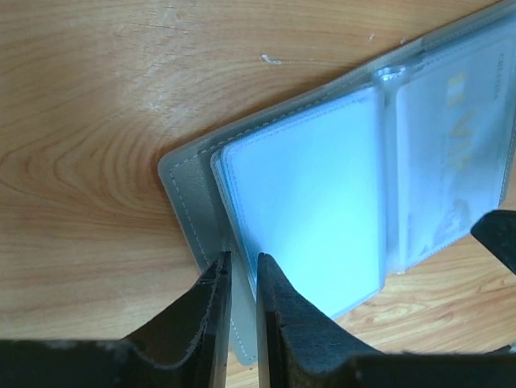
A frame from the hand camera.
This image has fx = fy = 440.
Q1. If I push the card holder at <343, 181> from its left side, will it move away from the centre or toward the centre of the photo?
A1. away from the centre

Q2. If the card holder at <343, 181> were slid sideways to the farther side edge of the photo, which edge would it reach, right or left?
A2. left

